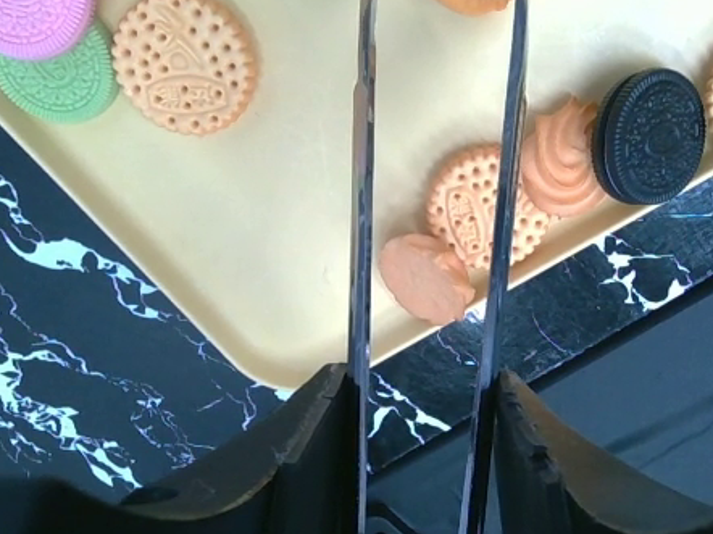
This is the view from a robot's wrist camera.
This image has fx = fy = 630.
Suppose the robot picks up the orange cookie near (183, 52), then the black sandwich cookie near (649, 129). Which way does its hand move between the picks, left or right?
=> right
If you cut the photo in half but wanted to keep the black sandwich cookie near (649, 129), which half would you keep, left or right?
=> right
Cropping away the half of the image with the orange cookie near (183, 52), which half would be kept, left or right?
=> right
